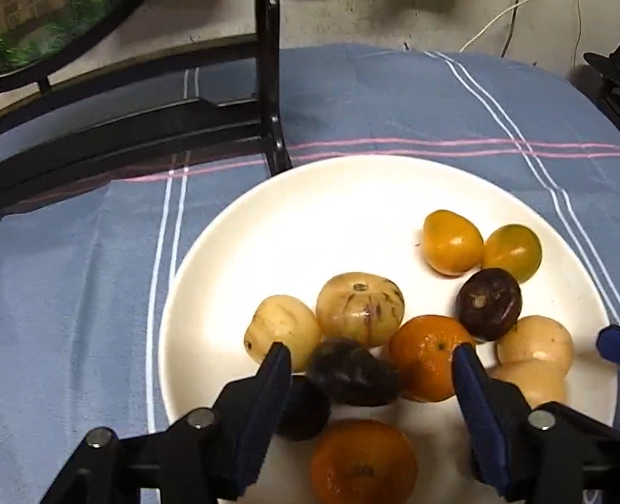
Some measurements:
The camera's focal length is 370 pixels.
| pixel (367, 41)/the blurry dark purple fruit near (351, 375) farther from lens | Pixel (367, 41) |
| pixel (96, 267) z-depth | 22.9 cm |
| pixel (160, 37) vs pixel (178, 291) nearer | Pixel (178, 291) |
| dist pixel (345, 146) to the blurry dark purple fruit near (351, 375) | 20.4 cm |
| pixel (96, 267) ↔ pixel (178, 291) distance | 9.4 cm |
